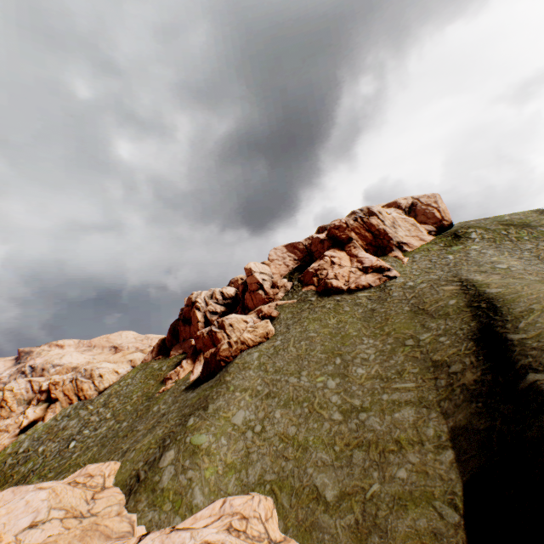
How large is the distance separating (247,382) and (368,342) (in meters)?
13.6

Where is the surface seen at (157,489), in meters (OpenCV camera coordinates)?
(-8.29, 15.76, 19.73)

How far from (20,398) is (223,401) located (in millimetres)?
54672

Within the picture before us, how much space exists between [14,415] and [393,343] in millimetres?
69425

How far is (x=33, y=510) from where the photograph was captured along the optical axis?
17406 mm

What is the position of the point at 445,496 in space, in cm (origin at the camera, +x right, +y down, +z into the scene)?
(841, 1087, 1316)

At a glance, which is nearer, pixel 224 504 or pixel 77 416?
pixel 224 504

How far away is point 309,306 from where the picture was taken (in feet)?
136

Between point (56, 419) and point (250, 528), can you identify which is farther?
point (56, 419)

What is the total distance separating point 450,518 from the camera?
1228 centimetres

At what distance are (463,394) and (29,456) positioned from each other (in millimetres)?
55293

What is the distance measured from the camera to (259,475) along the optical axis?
1909 cm

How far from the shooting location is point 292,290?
48.7 metres

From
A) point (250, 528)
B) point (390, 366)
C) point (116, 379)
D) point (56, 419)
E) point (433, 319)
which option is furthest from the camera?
point (116, 379)

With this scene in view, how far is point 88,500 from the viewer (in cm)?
1966

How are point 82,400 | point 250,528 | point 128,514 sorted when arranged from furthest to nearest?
1. point 82,400
2. point 128,514
3. point 250,528

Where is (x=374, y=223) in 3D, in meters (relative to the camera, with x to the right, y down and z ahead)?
(18.86, -8.84, 50.09)

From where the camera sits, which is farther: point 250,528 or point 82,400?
point 82,400

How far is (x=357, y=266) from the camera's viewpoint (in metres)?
45.0

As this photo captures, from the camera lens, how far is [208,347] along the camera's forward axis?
144 feet

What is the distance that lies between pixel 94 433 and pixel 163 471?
2429 cm

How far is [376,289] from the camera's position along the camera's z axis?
4025 centimetres

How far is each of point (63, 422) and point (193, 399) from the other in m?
31.3
